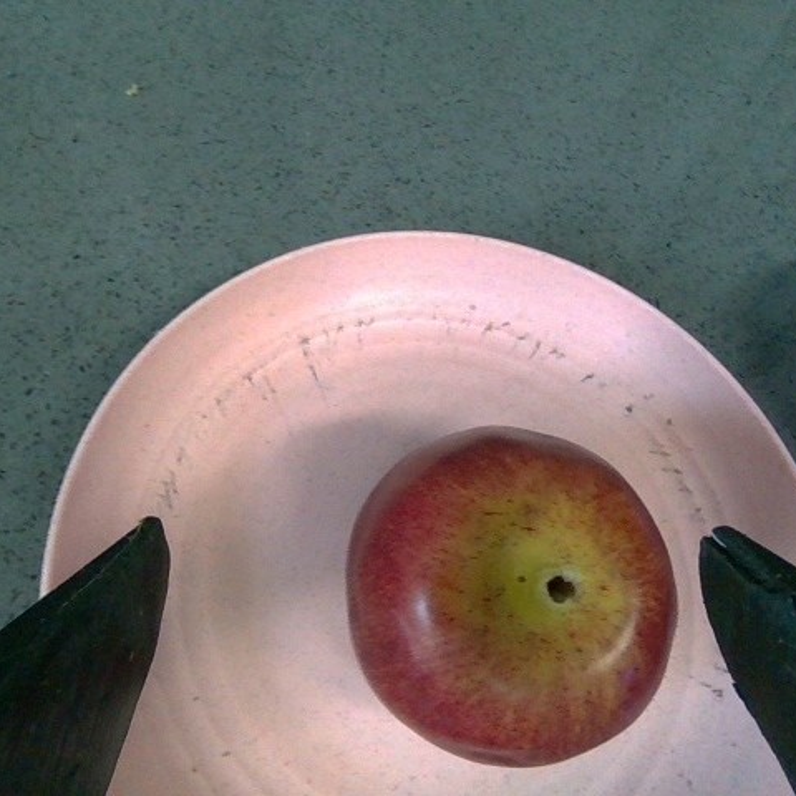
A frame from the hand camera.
Who's farther from the camera here, the apple or the plate?
Options: the plate | the apple
the plate
Set the gripper width for the apple: how wide is it?
Options: 1cm | 3cm | 7cm | 2cm
7cm
